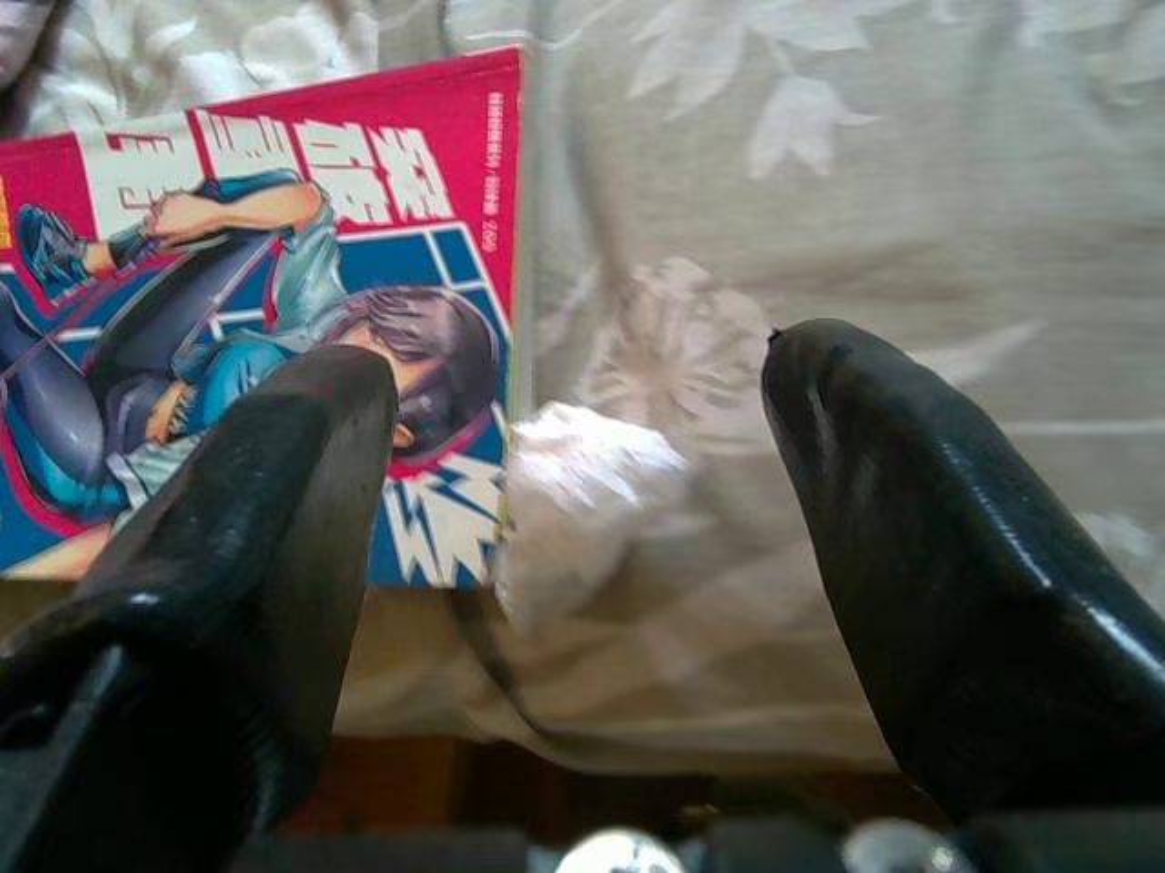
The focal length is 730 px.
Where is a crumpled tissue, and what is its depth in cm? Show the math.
Pixel: (579, 497)
Opposite edges: (489, 576), (636, 425)
Size in the image = √((636 - 489)² + (576 - 425)²) = 211 px
Real size ≈ 5.2 cm
Depth = focal length · real size / size in the image = 730 · 5.2 / 211 = 18.0 cm
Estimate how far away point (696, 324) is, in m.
0.19
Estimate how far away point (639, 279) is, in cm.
19.9
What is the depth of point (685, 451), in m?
0.18
